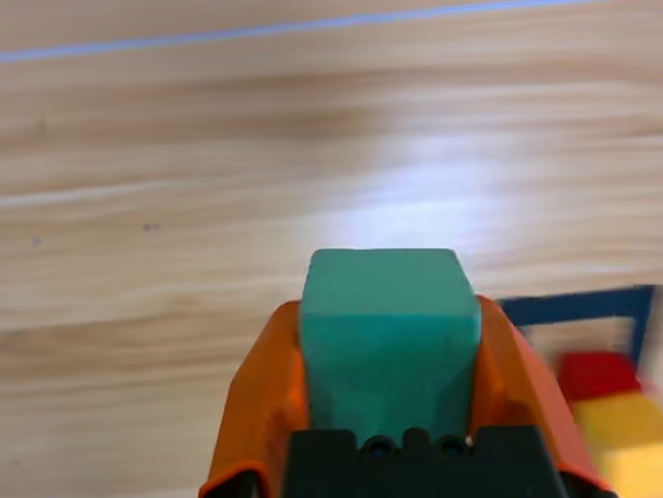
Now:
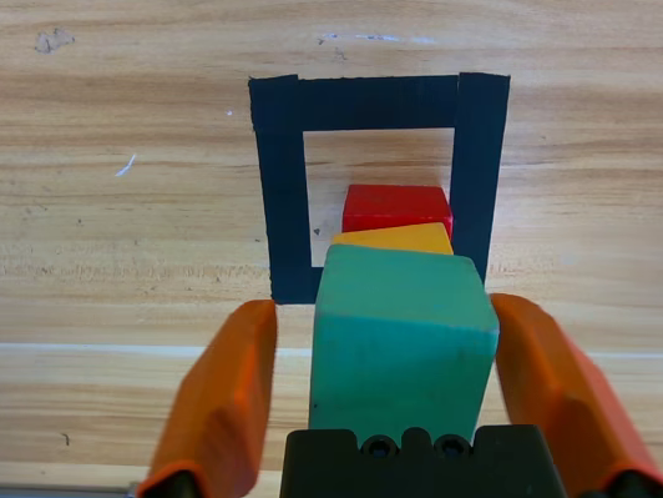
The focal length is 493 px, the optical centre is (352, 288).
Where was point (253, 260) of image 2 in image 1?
hidden
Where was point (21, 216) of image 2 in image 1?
hidden
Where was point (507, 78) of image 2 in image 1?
[653, 285]
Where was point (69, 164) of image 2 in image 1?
hidden
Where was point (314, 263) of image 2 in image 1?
hidden
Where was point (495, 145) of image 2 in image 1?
[643, 323]
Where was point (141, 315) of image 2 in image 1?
hidden
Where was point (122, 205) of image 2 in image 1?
hidden
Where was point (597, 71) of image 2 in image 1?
out of view
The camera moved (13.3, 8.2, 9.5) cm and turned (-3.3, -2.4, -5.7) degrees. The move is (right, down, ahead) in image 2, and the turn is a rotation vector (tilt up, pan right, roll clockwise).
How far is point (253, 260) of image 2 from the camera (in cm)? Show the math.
Match in image 1: hidden, so can't triangulate
Depth by eye ≈ 23.3 cm
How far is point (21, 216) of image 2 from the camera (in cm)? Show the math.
Match in image 1: hidden, so can't triangulate
Depth by eye ≈ 22.8 cm
